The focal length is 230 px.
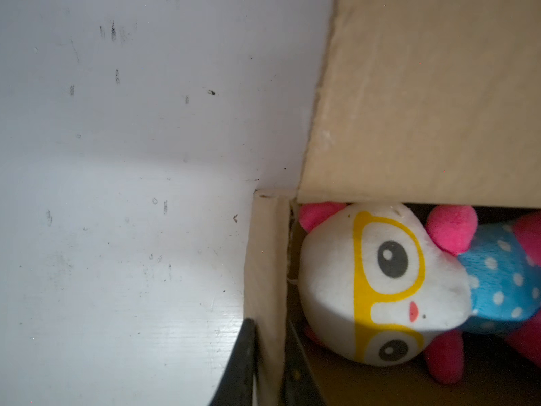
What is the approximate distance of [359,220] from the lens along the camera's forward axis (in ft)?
0.543

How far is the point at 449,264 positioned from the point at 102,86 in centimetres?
30.9

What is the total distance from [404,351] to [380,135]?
16.1cm

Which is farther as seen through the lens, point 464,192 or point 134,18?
point 134,18

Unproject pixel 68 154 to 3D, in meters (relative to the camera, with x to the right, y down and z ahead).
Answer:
(-0.180, -0.040, 0.197)

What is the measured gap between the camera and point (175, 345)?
0.217m

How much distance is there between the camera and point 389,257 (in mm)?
154

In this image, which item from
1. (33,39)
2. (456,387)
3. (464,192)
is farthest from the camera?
(33,39)

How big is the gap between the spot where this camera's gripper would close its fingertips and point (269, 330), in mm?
18

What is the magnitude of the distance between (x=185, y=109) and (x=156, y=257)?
0.132 m

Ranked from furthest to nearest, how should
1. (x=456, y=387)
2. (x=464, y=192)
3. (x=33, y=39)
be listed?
(x=33, y=39), (x=456, y=387), (x=464, y=192)

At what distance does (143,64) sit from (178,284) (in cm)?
19.4

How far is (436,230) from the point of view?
0.548 feet

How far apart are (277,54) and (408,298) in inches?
8.78

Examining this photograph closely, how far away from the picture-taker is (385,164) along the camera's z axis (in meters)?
0.056

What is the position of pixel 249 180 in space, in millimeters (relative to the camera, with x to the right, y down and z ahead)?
(-21, -21, 221)

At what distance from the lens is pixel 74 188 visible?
0.199 m

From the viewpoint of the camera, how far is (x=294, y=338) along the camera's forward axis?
8.1 centimetres

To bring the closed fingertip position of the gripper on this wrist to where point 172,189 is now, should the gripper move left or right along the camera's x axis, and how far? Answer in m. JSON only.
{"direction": "left", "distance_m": 0.088}

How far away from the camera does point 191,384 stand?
0.726 ft

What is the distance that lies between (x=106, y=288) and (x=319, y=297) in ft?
0.625

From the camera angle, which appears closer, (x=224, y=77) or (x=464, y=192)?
(x=464, y=192)

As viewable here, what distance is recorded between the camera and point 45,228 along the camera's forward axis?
19.6 cm

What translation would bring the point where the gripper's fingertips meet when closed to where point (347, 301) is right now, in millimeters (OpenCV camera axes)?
(53, 11, 54)

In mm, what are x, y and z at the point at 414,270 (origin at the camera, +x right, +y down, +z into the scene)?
(94, 41, 153)

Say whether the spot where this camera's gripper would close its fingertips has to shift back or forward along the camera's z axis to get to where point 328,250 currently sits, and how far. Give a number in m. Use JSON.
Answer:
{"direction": "forward", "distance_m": 0.065}

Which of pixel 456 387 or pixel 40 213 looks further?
pixel 40 213
